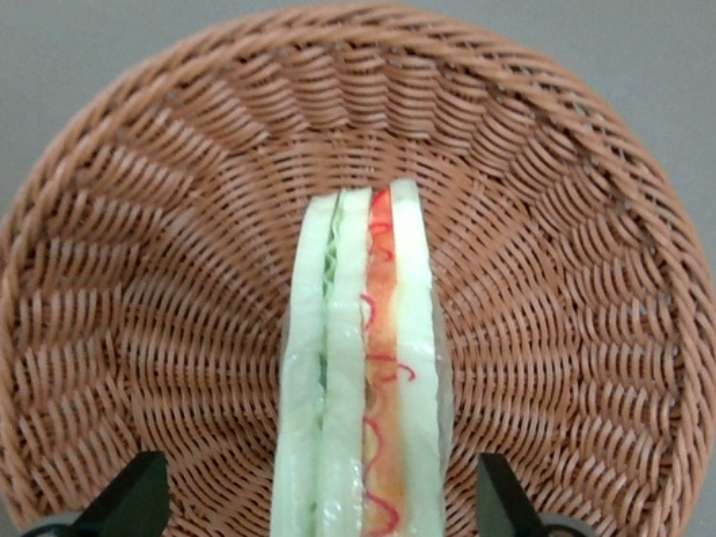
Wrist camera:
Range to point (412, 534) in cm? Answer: 13.7 centimeters.
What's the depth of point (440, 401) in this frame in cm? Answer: 16.5 centimeters.
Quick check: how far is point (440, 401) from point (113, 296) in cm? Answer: 16.2 centimeters.
